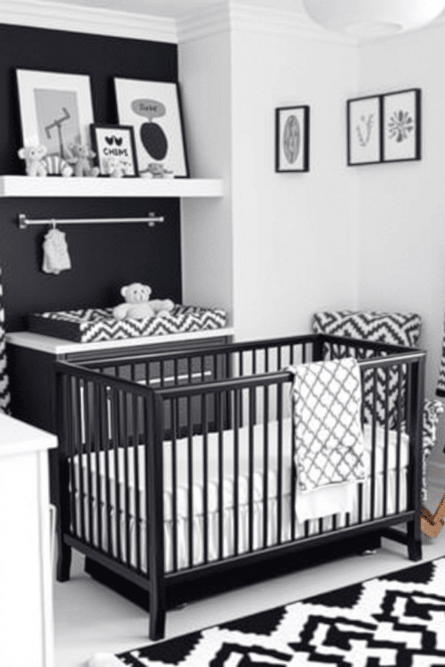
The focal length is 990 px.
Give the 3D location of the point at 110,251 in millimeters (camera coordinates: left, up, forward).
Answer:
(505, 370, 4480)

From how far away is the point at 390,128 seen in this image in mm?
4492

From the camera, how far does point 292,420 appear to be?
123 inches

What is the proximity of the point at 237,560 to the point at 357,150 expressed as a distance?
230 cm

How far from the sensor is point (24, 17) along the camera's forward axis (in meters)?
4.07

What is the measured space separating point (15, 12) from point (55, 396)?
172cm

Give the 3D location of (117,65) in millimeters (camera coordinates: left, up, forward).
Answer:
(467, 1191, 4402)

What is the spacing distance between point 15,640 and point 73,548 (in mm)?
1206

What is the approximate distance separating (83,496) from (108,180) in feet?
4.84

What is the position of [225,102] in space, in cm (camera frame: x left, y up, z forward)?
(-1, 101, 434)

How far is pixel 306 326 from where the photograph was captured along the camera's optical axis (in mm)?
4707

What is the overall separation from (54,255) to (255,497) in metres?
1.60

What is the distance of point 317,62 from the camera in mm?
4578

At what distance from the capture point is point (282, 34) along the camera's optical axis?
4422 millimetres

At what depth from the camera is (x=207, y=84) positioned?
14.5ft

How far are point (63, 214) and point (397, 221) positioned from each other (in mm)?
1528

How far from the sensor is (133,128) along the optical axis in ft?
14.3

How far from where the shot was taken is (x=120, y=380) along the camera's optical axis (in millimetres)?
2953
